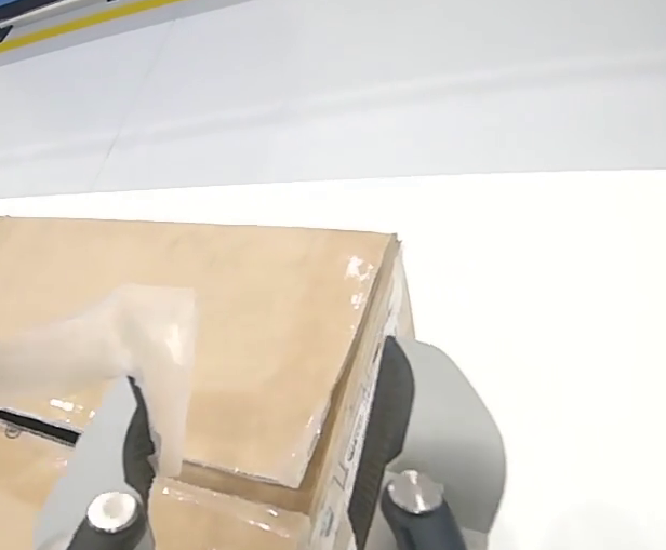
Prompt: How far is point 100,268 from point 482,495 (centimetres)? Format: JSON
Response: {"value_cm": 23.4}

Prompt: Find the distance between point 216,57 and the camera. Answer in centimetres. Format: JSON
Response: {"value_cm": 176.4}

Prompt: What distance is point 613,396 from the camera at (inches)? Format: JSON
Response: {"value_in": 13.1}

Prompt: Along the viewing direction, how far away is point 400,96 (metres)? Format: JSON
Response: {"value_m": 1.441}

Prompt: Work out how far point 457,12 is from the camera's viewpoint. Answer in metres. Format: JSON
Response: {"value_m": 1.614}

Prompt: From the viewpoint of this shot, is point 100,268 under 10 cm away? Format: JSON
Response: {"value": false}

